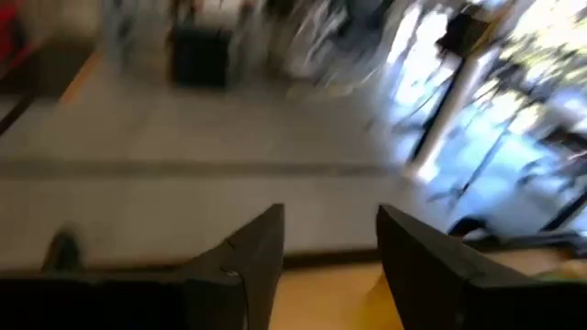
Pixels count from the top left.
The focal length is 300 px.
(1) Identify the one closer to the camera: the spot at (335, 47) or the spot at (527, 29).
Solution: The spot at (527, 29), by the look of it.
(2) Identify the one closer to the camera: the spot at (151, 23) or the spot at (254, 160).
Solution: The spot at (254, 160), by the look of it.
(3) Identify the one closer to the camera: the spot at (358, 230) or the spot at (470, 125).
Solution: The spot at (358, 230), by the look of it.
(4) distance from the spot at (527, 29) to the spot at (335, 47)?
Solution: Close to 5.7ft.
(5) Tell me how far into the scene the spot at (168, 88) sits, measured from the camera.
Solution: About 7.8ft from the camera.
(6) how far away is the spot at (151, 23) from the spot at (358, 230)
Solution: It comes to 8.2ft.
